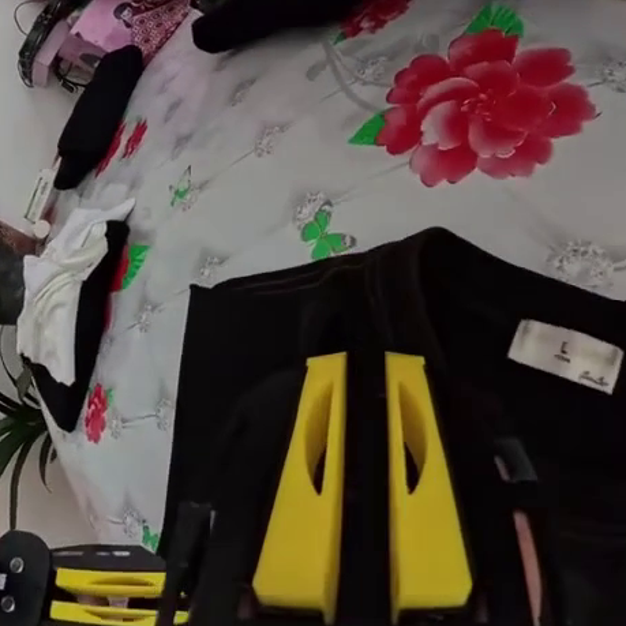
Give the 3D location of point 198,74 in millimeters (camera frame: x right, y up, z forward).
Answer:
(-192, 397, 564)

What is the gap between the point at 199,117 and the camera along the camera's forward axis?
0.499 metres

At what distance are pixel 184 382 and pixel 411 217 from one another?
0.750 ft

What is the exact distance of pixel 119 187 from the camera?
2.097 ft

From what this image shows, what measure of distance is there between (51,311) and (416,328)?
0.521 meters

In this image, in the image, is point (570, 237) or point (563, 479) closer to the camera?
point (563, 479)

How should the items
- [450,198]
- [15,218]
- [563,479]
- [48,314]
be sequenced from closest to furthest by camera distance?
[563,479], [450,198], [48,314], [15,218]

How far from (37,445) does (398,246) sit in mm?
1604

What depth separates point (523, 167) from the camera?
0.206m

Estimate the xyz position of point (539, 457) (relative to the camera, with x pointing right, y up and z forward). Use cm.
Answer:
(10.9, -6.7, 15.5)

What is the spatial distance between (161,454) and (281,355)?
0.206 meters

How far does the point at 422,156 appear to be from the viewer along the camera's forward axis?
0.254 metres

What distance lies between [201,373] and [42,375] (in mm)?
459

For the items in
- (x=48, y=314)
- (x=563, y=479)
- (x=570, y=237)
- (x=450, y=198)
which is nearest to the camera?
(x=563, y=479)

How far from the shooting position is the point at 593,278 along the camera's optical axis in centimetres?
16.6

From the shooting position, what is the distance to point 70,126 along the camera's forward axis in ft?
2.476

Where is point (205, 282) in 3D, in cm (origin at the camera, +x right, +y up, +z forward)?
(-10.7, 3.1, 37.5)

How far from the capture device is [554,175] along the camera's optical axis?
19.2 cm

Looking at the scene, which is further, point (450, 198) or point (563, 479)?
point (450, 198)

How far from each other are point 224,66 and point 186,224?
0.905ft

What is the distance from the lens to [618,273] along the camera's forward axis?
0.158 metres

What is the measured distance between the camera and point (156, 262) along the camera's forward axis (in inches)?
18.04
